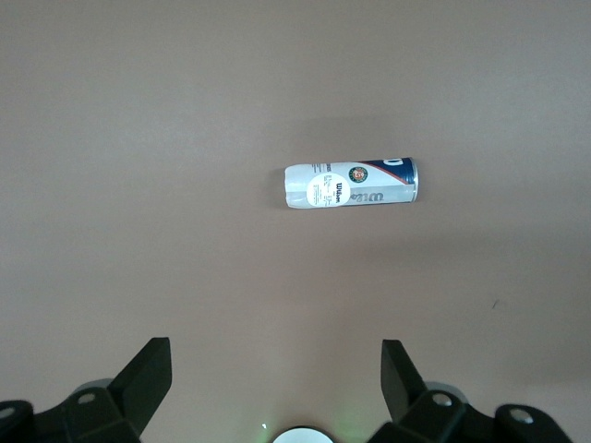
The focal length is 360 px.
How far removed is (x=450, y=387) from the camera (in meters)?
0.710

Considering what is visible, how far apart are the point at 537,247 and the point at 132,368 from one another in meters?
0.731

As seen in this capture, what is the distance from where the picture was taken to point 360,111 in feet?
2.034

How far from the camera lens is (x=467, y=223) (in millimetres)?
651

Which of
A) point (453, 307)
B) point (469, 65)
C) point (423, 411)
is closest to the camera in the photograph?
point (423, 411)

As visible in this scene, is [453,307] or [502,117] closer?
[502,117]

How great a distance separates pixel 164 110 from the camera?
62.7 cm

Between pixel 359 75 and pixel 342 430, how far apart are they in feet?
2.279

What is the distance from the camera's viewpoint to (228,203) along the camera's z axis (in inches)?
25.78

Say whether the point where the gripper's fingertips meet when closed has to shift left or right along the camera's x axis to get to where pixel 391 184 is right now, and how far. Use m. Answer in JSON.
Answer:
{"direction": "right", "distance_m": 0.158}

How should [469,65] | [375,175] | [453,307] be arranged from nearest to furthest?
[375,175] < [469,65] < [453,307]

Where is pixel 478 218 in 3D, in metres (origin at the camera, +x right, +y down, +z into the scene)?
(0.329, -0.013, 0.649)

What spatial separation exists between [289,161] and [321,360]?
39.4 cm

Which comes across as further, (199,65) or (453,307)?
(453,307)

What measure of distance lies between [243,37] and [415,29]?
288 mm

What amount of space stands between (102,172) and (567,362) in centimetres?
96.0

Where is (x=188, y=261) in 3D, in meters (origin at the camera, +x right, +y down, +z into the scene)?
(-0.207, 0.068, 0.676)

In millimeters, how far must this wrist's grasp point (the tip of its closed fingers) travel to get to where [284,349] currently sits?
572

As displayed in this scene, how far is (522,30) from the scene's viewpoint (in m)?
0.589

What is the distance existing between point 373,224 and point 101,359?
23.85 inches

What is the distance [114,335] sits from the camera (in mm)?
708

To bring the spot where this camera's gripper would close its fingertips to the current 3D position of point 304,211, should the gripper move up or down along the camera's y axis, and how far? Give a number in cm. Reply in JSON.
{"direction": "up", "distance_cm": 8.7}

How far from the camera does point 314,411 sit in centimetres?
73.0

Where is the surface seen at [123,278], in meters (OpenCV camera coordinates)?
(-0.337, 0.102, 0.685)

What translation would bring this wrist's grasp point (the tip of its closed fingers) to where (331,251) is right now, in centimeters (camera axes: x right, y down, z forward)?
(7.3, -1.4, 50.3)

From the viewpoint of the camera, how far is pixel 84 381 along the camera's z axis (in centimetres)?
72.9

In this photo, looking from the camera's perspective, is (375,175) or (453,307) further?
(453,307)
